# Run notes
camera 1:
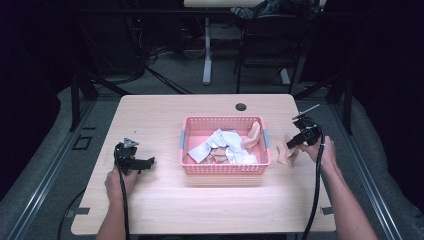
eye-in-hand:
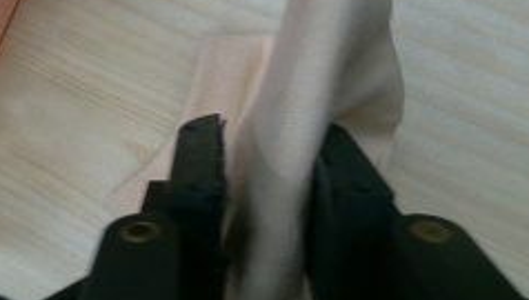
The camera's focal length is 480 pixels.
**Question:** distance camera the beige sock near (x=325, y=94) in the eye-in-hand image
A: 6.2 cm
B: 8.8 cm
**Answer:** B

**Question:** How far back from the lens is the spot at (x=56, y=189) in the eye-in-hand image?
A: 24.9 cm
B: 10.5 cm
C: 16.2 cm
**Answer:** C

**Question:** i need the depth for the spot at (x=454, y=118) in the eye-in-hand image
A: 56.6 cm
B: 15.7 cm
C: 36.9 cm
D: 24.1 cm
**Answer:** B

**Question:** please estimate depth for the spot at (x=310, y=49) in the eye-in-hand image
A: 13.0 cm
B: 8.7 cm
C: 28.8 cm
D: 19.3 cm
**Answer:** B

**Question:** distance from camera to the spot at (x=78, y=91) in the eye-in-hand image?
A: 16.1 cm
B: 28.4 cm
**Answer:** A

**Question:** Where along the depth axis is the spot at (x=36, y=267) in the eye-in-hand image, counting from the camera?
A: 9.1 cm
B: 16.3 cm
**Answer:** B

